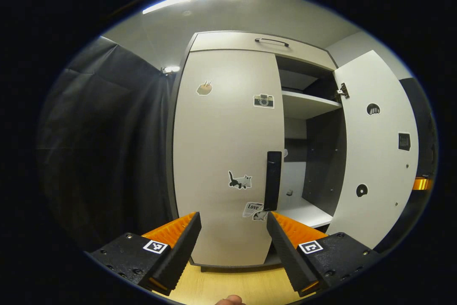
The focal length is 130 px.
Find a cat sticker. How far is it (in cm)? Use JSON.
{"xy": [241, 182], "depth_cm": 29.0}
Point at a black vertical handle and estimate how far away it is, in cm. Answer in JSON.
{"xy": [273, 155], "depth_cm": 25.5}
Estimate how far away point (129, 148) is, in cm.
60.3
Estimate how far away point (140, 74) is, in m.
0.570
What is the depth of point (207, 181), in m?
0.288
